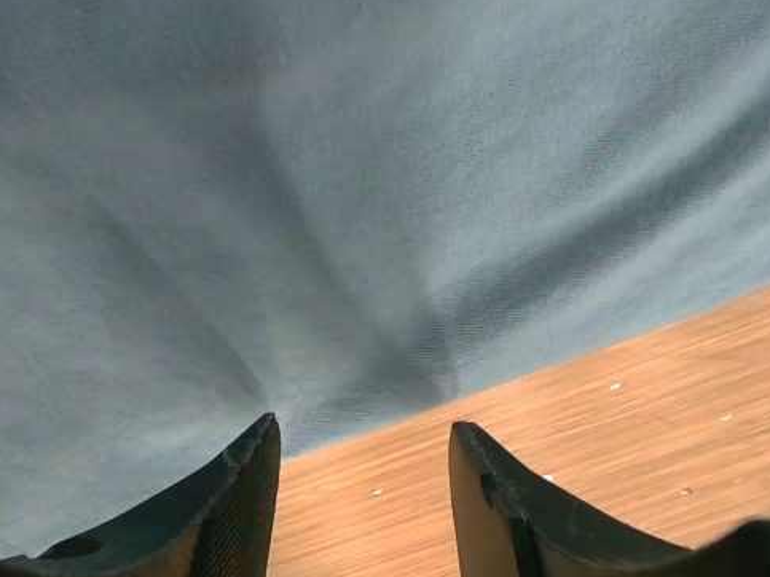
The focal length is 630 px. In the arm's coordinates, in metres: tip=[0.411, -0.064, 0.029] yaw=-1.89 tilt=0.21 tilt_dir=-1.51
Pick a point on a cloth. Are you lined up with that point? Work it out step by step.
Cloth: at (184, 200)
Going straight down, the gripper lands at: (358, 386)
Error right in the image ≈ -0.031 m
Error up in the image ≈ 0.060 m
Image right, in the arm's axes = (cos(yaw), sin(yaw)) = (cos(-1.89), sin(-1.89)) = (-0.314, -0.949)
Image up, in the arm's axes = (-sin(yaw), cos(yaw)) = (0.949, -0.314)
Move = error right · image right + error up · image up = -0.031 · (-0.314, -0.949) + 0.060 · (0.949, -0.314) = (0.067, 0.011) m
Goal = tip + move = (0.411, -0.064) + (0.067, 0.011) = (0.478, -0.053) m
Length of the move = √(0.067² + 0.011²) = 0.068 m
Lined up (within 0.02 m)? 0.068 ≥ 0.02, so no
